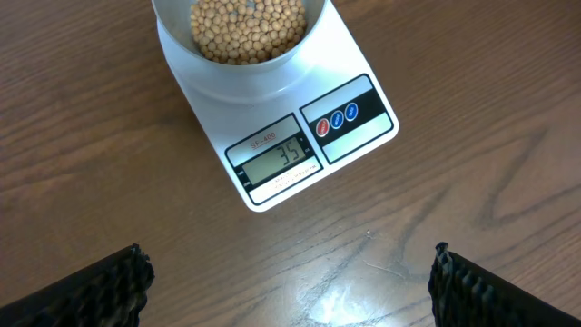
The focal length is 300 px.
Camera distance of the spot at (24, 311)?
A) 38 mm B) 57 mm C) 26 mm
B
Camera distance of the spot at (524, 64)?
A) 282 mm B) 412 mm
A
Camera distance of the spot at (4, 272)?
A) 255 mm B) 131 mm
A
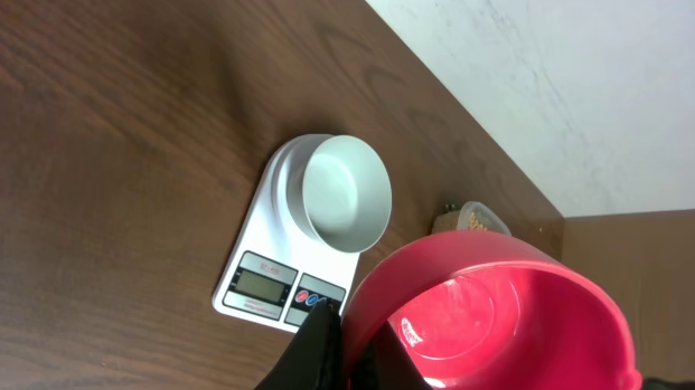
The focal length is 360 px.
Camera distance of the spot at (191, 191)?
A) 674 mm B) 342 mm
B
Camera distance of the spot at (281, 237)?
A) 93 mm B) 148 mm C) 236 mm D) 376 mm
D
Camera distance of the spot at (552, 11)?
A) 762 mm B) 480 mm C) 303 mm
B
